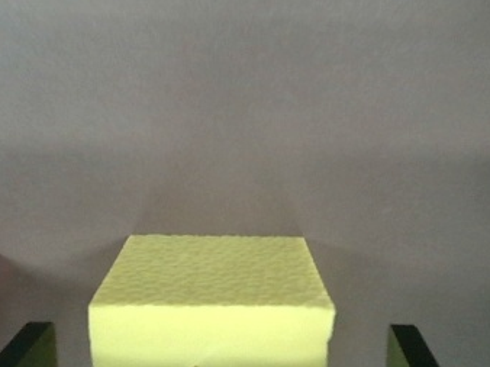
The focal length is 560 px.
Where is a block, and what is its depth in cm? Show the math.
Location: (212, 327)
Endpoints: (93, 360), (326, 360)
Size in pixels = 326 - 93 = 233 px
Real size: about 5.6 cm
Distance from the camera = focal length * real size / size in pixels = 560 * 5.6 / 233 = 13.5 cm
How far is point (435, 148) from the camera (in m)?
0.193
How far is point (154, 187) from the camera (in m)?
0.191
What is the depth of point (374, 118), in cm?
19.0
